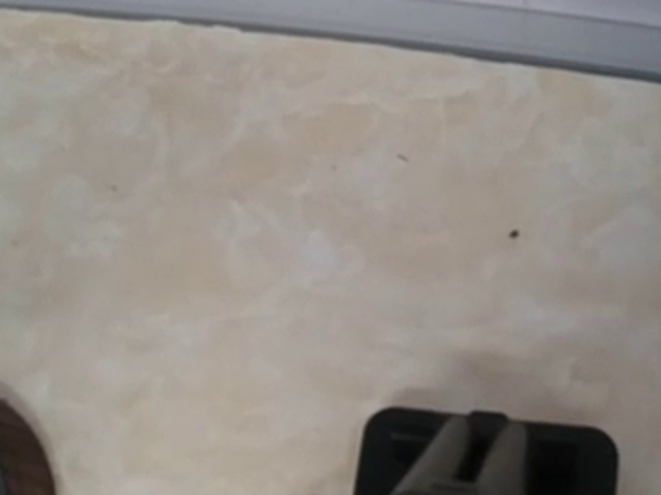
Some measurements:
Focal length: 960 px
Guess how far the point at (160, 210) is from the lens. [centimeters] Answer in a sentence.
Seen from the camera, the point at (160, 210) lies at a depth of 31.4cm.
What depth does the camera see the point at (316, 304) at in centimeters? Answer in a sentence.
The camera's distance to the point at (316, 304) comes out to 29.0cm.
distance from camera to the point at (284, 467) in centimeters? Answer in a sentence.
In this image, the depth of the point at (284, 467) is roughly 27.0cm.
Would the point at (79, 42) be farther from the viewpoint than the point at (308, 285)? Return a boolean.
True
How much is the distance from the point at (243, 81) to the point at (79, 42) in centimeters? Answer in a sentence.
distance from the point at (243, 81) to the point at (79, 42) is roughly 7.1cm
